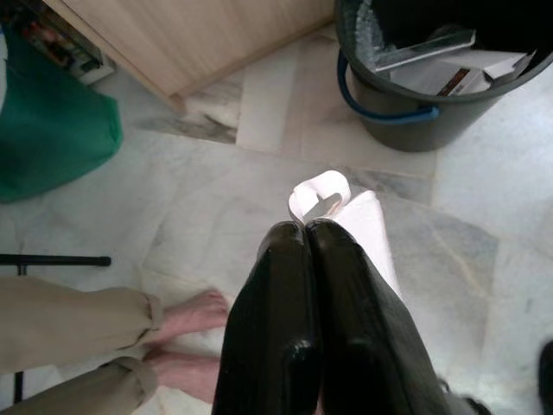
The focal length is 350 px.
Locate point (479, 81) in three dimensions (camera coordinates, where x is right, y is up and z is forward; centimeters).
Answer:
(28.8, 17.7, 50.4)

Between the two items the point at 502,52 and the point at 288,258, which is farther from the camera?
the point at 502,52

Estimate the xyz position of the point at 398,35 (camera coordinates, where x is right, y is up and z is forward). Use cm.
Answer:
(23.4, 33.0, 68.6)

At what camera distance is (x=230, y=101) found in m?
0.852

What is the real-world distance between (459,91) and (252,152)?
0.442m

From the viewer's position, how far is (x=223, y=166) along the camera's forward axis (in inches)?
32.58

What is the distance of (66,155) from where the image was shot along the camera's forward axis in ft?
2.712

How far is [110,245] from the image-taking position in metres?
0.871

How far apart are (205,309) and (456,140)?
624mm

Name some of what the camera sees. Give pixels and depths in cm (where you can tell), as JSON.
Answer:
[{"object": "green bag", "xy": [52, 130]}, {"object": "bin", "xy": [415, 112], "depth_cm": 49.1}]

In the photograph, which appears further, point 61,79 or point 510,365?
point 61,79

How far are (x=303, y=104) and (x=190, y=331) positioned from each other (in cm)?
55.9

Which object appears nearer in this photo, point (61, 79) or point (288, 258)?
point (288, 258)

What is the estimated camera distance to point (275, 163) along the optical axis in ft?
2.611

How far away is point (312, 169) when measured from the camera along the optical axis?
30.36 inches

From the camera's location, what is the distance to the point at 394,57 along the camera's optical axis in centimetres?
67.2

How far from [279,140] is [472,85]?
0.407 m

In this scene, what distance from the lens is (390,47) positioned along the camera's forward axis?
68.8 cm
